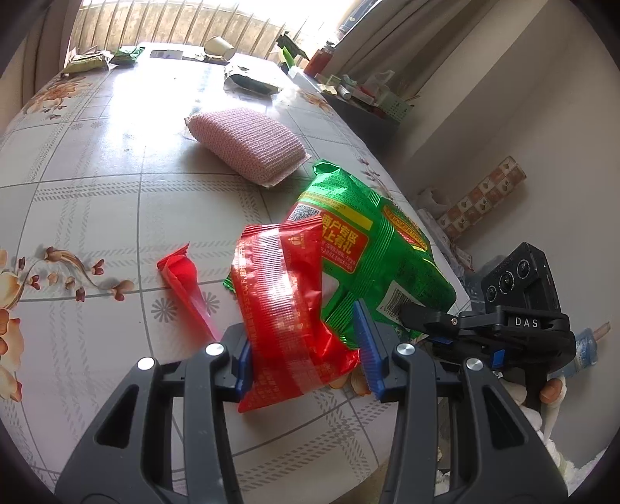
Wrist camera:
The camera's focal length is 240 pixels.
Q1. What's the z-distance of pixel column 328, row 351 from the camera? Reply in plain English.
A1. It's about 102 millimeters away.

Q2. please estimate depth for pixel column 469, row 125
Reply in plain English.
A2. Pixel column 469, row 125 sits about 1061 millimeters away.

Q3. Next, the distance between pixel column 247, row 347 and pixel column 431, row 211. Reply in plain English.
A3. Around 1613 millimeters, point to point.

